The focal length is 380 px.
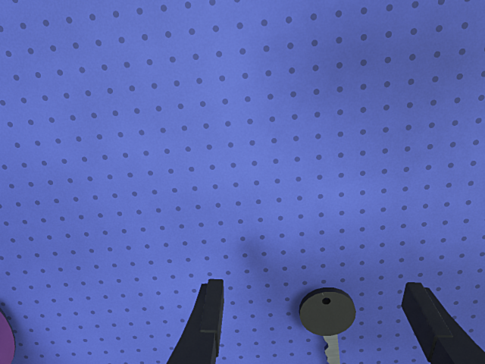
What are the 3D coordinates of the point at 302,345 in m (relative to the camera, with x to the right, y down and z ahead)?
(0.030, 0.082, 0.191)

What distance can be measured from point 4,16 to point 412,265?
0.191 meters

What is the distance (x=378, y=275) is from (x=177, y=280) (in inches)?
3.64

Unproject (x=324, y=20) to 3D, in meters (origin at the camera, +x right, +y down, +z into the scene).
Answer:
(0.029, -0.057, 0.134)

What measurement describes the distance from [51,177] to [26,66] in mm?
44

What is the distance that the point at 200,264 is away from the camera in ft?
0.572

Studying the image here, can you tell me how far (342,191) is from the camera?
0.158 meters

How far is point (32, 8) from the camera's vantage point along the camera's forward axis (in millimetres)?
136

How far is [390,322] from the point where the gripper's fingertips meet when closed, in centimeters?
7.8

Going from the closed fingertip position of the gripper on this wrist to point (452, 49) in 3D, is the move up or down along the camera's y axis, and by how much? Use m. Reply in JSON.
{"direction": "up", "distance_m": 0.085}

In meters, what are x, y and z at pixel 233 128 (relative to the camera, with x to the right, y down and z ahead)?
(-0.004, -0.021, 0.150)

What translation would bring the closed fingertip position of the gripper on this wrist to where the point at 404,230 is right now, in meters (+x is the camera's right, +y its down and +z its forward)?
(0.046, -0.017, 0.034)

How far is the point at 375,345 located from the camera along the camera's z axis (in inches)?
7.45

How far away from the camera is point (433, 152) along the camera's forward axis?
0.151 m

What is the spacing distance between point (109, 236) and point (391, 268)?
0.127 meters

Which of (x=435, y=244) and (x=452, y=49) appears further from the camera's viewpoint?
(x=435, y=244)

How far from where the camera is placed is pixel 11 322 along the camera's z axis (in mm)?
191

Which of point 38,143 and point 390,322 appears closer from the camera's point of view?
point 38,143

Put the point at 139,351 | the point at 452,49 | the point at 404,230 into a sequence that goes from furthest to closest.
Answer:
the point at 139,351 > the point at 404,230 > the point at 452,49

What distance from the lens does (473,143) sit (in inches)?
5.85

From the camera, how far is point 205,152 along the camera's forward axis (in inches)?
6.06

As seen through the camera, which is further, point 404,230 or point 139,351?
point 139,351

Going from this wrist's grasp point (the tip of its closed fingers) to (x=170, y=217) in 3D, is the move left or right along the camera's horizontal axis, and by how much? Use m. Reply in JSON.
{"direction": "left", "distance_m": 0.055}

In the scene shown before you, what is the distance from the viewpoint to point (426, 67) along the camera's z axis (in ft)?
0.455

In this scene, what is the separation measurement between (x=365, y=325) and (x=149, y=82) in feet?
0.488

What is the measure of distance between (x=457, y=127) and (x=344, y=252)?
0.224 ft

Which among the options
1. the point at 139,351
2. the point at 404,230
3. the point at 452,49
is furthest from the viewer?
the point at 139,351
